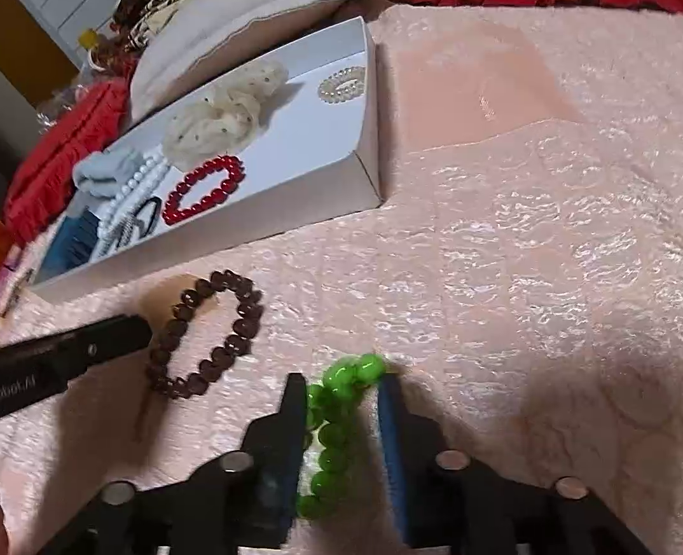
Let me check the distance from the spot at pixel (x=390, y=147) to the spot at pixel (x=594, y=285). (in cm) No need to be exact. Answer in JSON.
=> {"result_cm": 13}
Let me check the distance from the spot at pixel (x=533, y=391) to the spot at pixel (x=500, y=215). (in cm) No need to be exact. Answer in JSON.
=> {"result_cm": 8}
Let me check the distance from the spot at pixel (x=68, y=74) to the spot at pixel (x=159, y=494). (in cm) No need to be exact. Answer in JSON.
=> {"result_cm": 158}
From this vantage point, how far off is the spot at pixel (x=390, y=147) in cm? No need to be exact. Answer in JSON.
=> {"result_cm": 21}
which one is more distant the spot at pixel (x=276, y=338) or the spot at pixel (x=533, y=391)
Answer in JSON.
=> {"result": "spot at pixel (x=276, y=338)"}
Need depth of the spot at pixel (x=594, y=285) from the camera. (in cm) No need to be exact. Answer in JSON.
=> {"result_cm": 12}
How much distance separates the camera from the spot at pixel (x=68, y=74) in cm? No need to be exact. Answer in JSON.
=> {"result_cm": 104}
If I'm looking through this camera, how far away is the spot at pixel (x=159, y=494) in cm? No need to be exact. Answer in JSON.
=> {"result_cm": 6}
